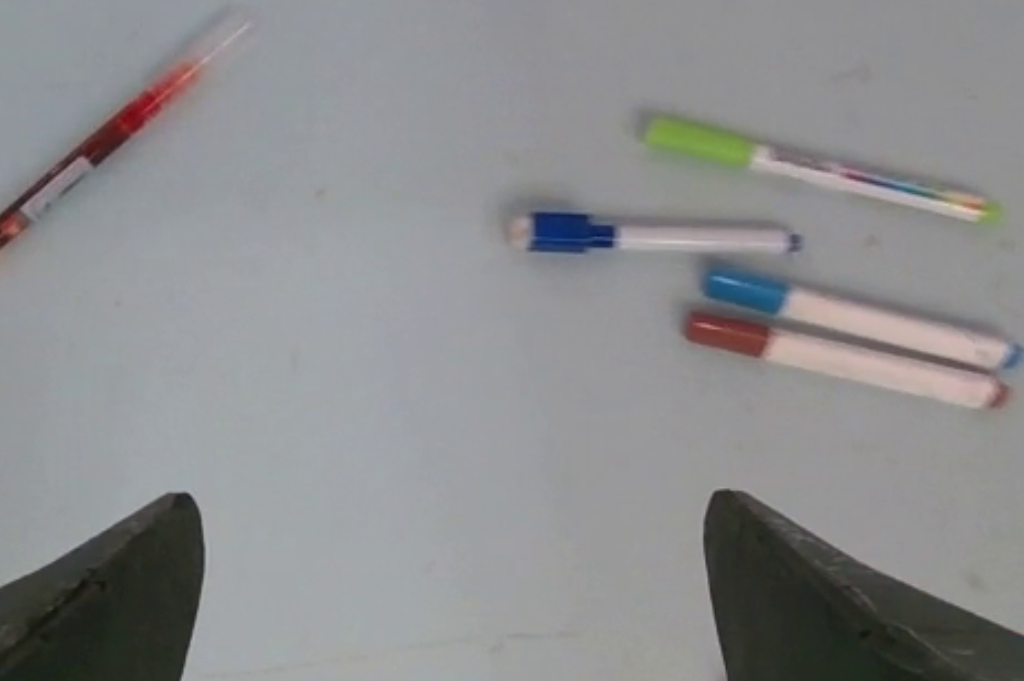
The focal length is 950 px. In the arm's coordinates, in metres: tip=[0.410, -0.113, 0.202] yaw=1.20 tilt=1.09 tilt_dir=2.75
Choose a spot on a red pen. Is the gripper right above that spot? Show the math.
Red pen: at (74, 166)
Where the gripper would land: (438, 564)
Gap right in the image ≈ -0.137 m
Gap up in the image ≈ 0.147 m
Image right, in the arm's axes = (cos(yaw), sin(yaw)) = (cos(1.20), sin(1.20)) = (0.362, 0.932)
Image up, in the arm's axes = (-sin(yaw), cos(yaw)) = (-0.932, 0.362)
Move = gap right * image right + gap up * image up = -0.137 * (0.362, 0.932) + 0.147 * (-0.932, 0.362) = (-0.187, -0.074) m
Goal = tip + move = (0.410, -0.113) + (-0.187, -0.074) = (0.223, -0.187) m
Distance to move = sqrt((-0.187)^2 + (-0.074)^2) = 0.201 m
Lined up (within 0.02 m)? 0.201 >= 0.02, so no
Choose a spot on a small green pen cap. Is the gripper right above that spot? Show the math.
Small green pen cap: at (673, 135)
Where the gripper would land: (438, 564)
Gap right in the image ≈ 0.091 m
Gap up in the image ≈ 0.162 m
Image right, in the arm's axes = (cos(yaw), sin(yaw)) = (cos(1.20), sin(1.20)) = (0.362, 0.932)
Image up, in the arm's axes = (-sin(yaw), cos(yaw)) = (-0.932, 0.362)
Move = gap right * image right + gap up * image up = 0.091 * (0.362, 0.932) + 0.162 * (-0.932, 0.362) = (-0.118, 0.143) m
Goal = tip + move = (0.410, -0.113) + (-0.118, 0.143) = (0.292, 0.030) m
Distance to move = sqrt((-0.118)^2 + 0.143^2) = 0.185 m
Lined up (within 0.02 m)? 0.185 >= 0.02, so no
